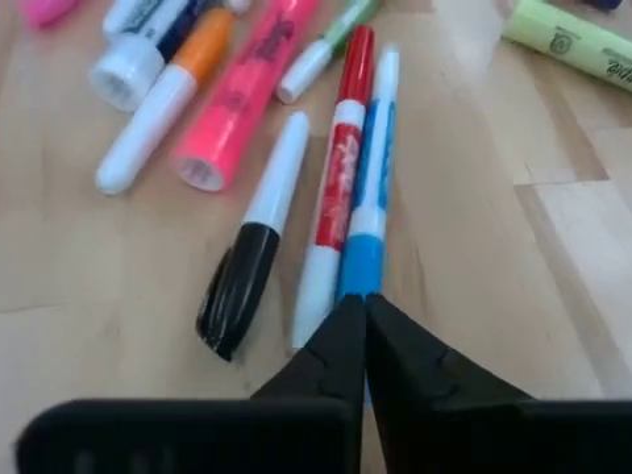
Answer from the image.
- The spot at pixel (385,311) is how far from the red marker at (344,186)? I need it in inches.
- 2 in
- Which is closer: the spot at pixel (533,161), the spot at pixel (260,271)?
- the spot at pixel (260,271)
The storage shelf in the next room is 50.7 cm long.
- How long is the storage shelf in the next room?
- 50.7 cm
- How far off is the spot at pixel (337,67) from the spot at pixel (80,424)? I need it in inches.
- 6 in
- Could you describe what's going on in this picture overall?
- A collection of colorful markers is scattered over a light wooden surface. The dark jaws of a gripper reach in from the bottom edge, close to a couple of pens lying side by side.
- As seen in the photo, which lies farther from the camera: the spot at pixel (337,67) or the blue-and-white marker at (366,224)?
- the spot at pixel (337,67)
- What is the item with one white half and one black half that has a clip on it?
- It is a marker pen with a black clipped cap.
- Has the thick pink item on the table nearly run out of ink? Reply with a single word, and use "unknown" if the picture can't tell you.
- Unknown
